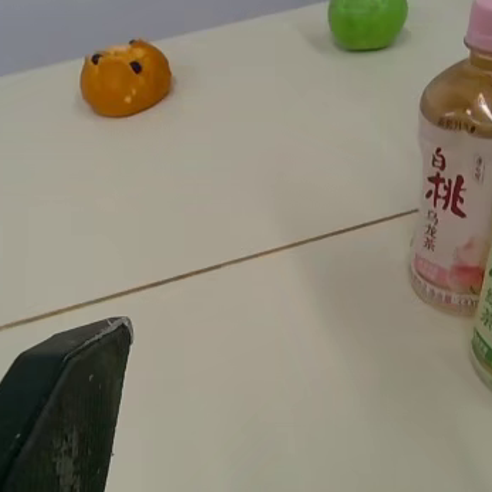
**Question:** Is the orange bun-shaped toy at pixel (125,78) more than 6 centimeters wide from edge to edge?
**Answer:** Yes.

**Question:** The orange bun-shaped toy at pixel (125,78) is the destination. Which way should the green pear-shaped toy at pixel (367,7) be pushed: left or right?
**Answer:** left

